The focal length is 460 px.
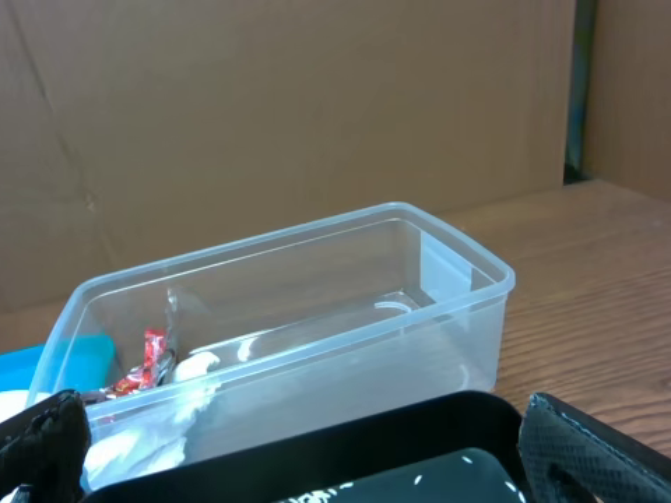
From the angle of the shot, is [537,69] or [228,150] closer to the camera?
[228,150]

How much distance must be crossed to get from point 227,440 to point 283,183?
382mm

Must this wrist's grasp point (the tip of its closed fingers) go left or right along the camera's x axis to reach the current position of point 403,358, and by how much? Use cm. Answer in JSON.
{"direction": "right", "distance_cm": 5.0}

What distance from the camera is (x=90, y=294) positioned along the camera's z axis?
0.377m

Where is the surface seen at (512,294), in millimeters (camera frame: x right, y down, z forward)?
(173, 42, 460)

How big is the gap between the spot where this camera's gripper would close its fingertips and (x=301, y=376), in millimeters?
184

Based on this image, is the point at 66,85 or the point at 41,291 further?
the point at 41,291

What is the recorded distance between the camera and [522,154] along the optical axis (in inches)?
26.22

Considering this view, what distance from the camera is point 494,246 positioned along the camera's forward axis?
1.819 ft

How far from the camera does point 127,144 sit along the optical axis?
530 mm

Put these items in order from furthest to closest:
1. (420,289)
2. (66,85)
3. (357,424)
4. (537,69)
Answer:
(537,69) > (66,85) > (420,289) > (357,424)

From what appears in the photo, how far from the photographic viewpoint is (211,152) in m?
0.559

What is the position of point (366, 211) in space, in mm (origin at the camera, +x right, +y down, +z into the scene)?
(30, -39, 445)

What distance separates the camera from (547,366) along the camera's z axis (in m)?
0.364

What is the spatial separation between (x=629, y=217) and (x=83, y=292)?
0.615 m

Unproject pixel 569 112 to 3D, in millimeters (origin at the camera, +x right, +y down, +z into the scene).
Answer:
(334, -199, 670)

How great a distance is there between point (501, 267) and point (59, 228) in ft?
1.706

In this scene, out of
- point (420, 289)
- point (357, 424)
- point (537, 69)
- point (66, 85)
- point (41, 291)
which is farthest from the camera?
point (537, 69)

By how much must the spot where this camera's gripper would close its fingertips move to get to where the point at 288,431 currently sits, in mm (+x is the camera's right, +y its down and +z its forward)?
(-23, 81, 195)

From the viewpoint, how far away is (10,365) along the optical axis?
1.451 ft

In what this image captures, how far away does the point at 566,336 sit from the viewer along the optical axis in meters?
0.394

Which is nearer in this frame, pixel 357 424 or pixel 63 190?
pixel 357 424

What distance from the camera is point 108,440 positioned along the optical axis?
0.256m

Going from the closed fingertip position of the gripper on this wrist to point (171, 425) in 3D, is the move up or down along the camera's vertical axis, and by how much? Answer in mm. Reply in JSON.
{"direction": "down", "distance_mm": 69}

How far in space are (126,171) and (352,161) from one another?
0.950 ft

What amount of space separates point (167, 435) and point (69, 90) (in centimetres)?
42.2

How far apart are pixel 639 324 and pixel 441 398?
0.723 feet
